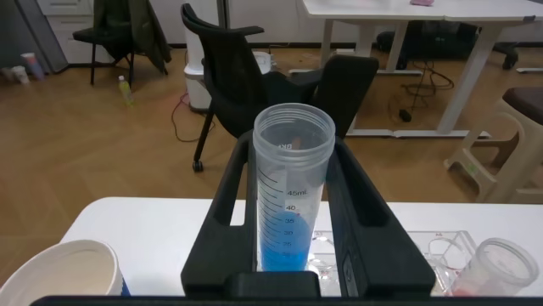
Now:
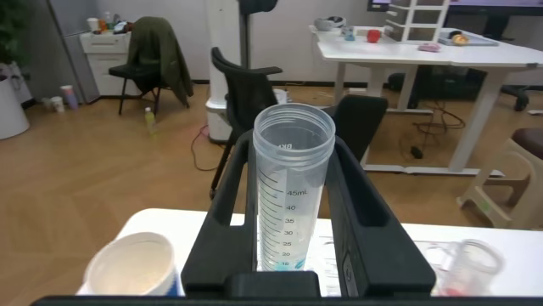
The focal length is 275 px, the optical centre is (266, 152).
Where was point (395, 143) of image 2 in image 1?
[384, 106]
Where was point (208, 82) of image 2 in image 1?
[185, 45]
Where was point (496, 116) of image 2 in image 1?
[485, 75]
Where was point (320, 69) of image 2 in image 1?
[305, 28]
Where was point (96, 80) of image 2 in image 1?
[61, 46]
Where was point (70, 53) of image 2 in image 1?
[26, 15]
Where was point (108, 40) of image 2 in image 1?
[69, 0]
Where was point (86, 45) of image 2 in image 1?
[44, 6]
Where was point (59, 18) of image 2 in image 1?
out of view
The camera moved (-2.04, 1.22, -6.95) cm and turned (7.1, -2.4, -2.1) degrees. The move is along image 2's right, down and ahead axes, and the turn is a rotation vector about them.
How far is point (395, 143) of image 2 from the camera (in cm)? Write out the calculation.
Same point in image 1: (384, 106)
Lens distortion: small
Corrected for the turn = (384, 106) rotated by (-7.1, 2.4, 2.1) degrees = (397, 145)
Shift in x = 397 − 395 = 2 px, too small to triangulate
Estimated depth ≈ 202.7 cm
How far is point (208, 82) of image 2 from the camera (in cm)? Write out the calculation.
Same point in image 1: (185, 45)
Lens distortion: small
Corrected for the turn = (185, 45) rotated by (-7.1, 2.4, 2.1) degrees = (203, 81)
Shift in x = 203 − 208 = -5 px, too small to triangulate
Estimated depth ≈ 317.7 cm
